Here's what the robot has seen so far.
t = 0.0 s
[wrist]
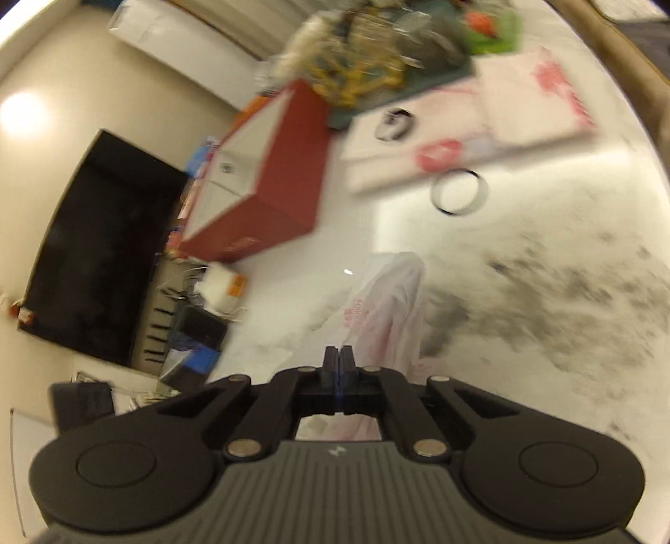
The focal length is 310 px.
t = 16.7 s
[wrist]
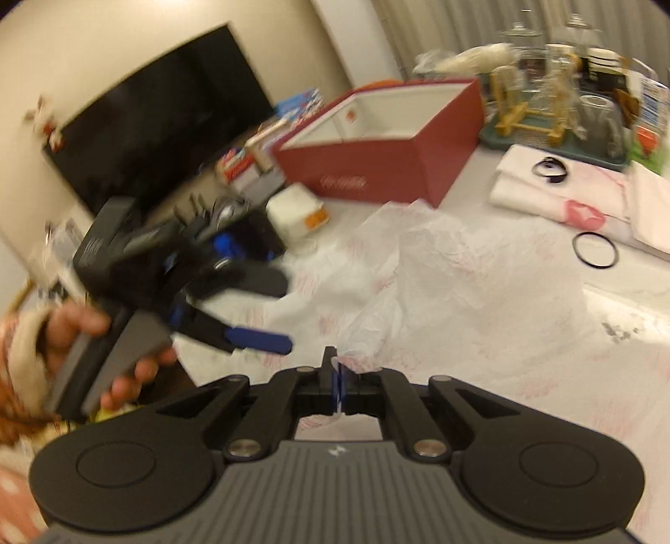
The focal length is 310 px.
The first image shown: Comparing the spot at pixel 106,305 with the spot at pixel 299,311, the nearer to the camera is the spot at pixel 299,311.
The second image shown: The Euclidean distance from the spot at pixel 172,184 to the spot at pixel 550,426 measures 170.4 cm.
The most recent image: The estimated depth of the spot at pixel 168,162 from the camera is 132.6 cm.
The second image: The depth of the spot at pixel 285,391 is 8.4 cm.
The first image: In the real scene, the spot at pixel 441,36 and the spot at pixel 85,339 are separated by 174.6 cm, point to point.
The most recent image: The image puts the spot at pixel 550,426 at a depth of 5.7 cm.
